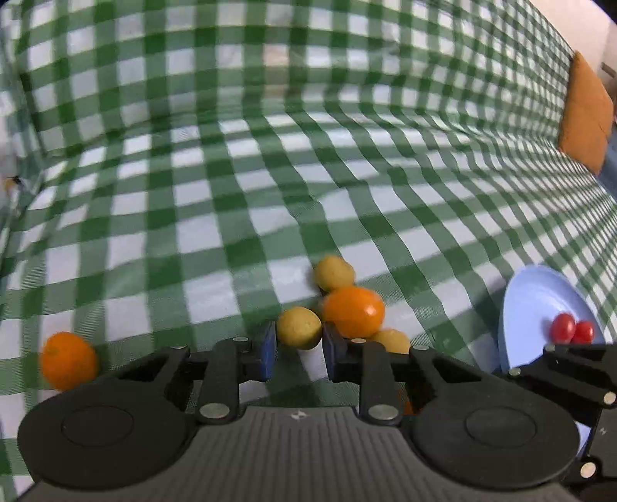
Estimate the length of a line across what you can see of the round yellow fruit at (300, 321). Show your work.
Real span ≈ 2.2 cm
Edge pixels: (295, 347), (303, 307)
Span in the image = √((303 - 295)² + (347 - 307)²) = 41 px
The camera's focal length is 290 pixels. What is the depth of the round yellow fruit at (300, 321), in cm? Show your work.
Depth = focal length × real span / span in the image = 290 × 2.2 / 41 = 15.6 cm
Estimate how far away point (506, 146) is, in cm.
45.8
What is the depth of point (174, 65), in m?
0.27
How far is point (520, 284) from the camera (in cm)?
21.8
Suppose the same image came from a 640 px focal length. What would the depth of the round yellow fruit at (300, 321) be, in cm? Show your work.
Depth = focal length × real span / span in the image = 640 × 2.2 / 41 = 34.3 cm
